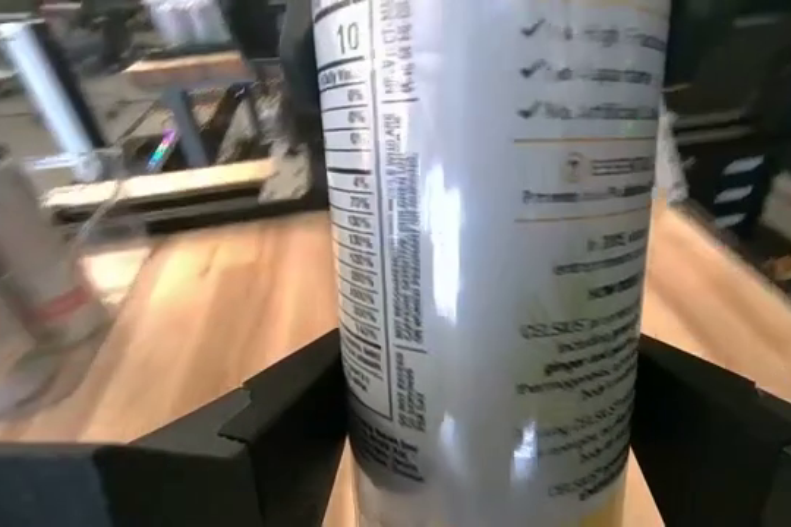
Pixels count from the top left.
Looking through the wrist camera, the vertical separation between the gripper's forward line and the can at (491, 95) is 5.5cm up.
